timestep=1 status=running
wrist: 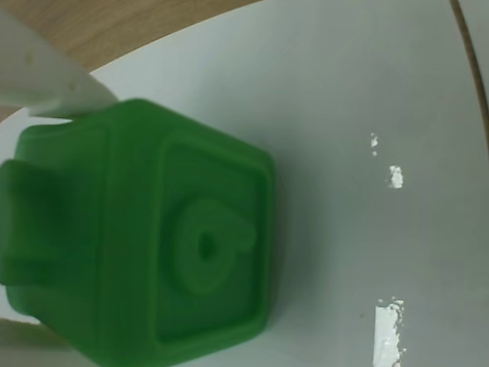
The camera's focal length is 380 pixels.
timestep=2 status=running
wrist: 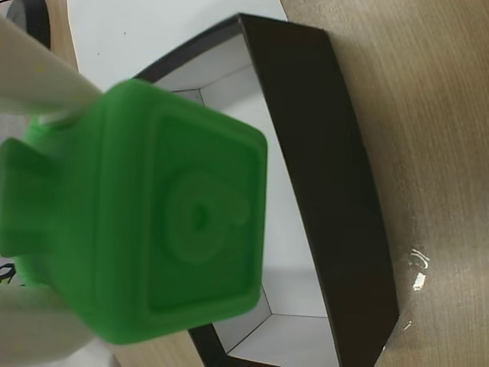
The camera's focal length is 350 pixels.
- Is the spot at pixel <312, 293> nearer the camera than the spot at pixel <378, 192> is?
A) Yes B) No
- B) No
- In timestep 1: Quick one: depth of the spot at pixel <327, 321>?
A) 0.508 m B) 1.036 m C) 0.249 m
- C) 0.249 m
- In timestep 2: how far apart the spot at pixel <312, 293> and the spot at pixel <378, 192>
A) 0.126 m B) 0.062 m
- A) 0.126 m
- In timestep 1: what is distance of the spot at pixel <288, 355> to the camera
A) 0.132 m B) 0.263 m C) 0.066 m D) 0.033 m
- B) 0.263 m
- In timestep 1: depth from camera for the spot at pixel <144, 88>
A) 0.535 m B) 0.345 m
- B) 0.345 m
